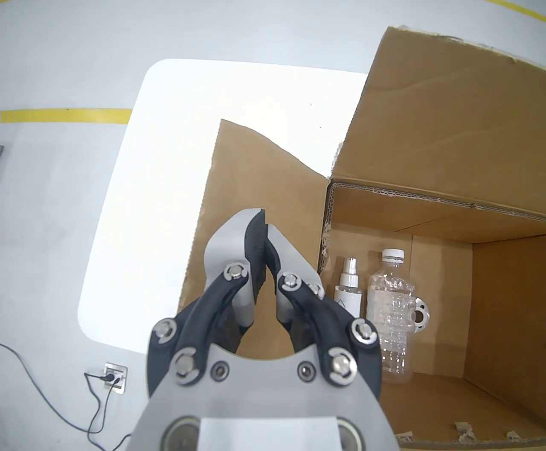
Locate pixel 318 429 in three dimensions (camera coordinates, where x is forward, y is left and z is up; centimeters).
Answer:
(4.5, -1.2, -4.8)

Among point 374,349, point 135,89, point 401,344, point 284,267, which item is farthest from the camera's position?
point 135,89

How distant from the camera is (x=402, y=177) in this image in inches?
7.59

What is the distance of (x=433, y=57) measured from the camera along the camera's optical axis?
0.106 m

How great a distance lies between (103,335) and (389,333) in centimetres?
46.5

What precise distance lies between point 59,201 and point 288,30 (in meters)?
1.684

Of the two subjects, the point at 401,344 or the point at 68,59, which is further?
the point at 68,59

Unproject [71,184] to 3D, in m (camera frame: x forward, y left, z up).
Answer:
(1.069, 1.076, 0.242)

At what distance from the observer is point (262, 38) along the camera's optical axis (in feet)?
3.944

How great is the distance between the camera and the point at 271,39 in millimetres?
1200

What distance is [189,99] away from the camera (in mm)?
414

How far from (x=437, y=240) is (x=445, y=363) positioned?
0.663 ft

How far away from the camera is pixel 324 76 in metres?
0.409

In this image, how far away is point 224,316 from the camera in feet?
0.249

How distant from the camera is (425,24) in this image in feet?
3.912

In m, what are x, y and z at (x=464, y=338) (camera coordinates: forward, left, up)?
(0.309, -0.328, -0.182)

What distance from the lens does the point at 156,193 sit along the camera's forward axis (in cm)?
38.1

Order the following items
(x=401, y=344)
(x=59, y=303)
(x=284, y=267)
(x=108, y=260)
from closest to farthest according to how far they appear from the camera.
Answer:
(x=284, y=267)
(x=401, y=344)
(x=108, y=260)
(x=59, y=303)

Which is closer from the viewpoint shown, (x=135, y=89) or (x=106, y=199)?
(x=106, y=199)

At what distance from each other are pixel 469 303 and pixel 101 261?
0.649 m

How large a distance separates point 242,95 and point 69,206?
1.206m

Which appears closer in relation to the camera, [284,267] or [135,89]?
[284,267]

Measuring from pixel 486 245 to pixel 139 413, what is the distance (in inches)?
52.95
